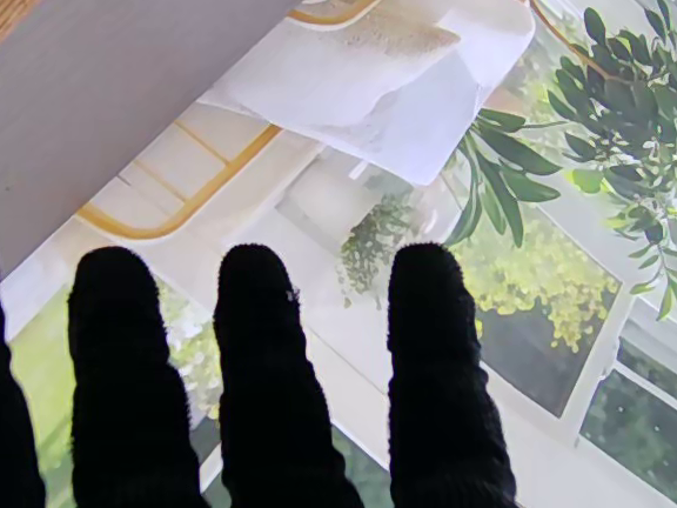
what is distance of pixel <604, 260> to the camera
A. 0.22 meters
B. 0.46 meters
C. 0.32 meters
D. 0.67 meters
D

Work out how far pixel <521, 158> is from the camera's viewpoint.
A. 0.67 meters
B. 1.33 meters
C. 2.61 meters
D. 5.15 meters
A

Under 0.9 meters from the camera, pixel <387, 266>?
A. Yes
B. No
A

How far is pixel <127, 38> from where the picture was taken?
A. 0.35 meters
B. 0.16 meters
A

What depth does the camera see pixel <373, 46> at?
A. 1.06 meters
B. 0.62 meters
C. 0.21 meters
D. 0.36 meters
B

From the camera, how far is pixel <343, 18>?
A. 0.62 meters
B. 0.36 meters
A

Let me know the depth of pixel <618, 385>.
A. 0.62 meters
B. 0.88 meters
A

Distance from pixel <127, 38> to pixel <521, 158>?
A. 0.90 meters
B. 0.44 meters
B

